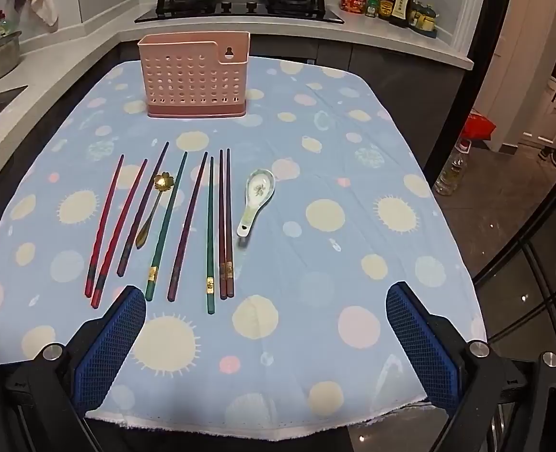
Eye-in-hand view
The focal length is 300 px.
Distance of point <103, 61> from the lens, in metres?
0.678 m.
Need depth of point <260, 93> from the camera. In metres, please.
0.567 m.
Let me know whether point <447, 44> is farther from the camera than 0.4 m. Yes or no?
Yes.
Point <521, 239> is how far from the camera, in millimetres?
750 mm.
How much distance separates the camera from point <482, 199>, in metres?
1.553 m.
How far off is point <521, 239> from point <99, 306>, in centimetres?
111.9 cm.
